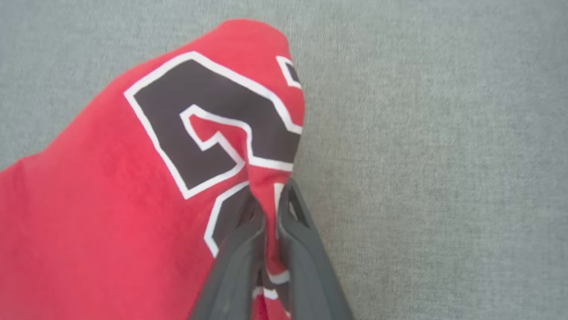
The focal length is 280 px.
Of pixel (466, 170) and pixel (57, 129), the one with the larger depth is pixel (57, 129).
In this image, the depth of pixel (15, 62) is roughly 20.4 centimetres.
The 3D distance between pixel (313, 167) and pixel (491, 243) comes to 10.5 centimetres.
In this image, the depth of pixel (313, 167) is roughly 16.2 centimetres.
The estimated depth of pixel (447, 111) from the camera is 16.5 centimetres.
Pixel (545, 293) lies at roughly 13.7 centimetres from the camera.
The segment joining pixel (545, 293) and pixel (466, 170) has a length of 7.7 centimetres.
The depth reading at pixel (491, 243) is 14.5 centimetres.
